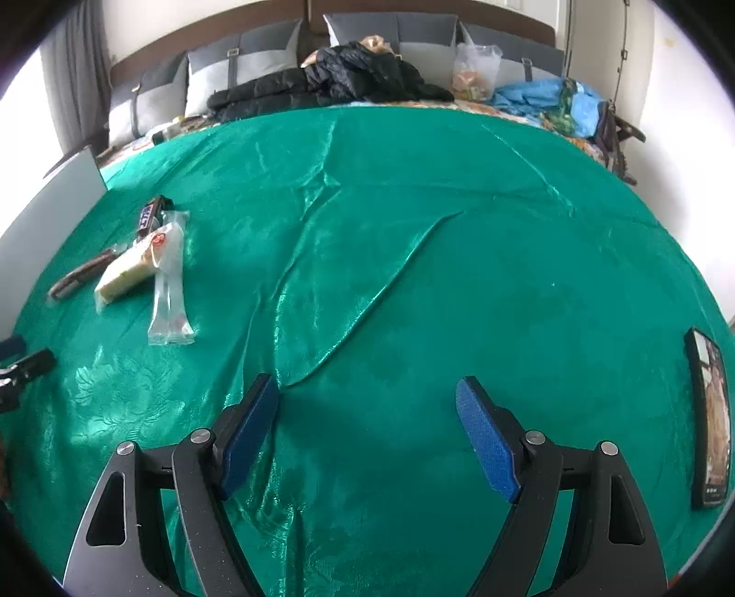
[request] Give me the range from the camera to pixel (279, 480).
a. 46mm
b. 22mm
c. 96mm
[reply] c.
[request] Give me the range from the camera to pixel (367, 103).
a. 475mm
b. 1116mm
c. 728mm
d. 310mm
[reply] c.
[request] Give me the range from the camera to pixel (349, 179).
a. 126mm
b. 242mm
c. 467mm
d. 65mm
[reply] b.
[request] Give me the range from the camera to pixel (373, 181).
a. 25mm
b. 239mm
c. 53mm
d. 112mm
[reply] b.
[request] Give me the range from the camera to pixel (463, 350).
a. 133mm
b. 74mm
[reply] a.
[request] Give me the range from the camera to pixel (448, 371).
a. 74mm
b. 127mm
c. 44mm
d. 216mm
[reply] b.
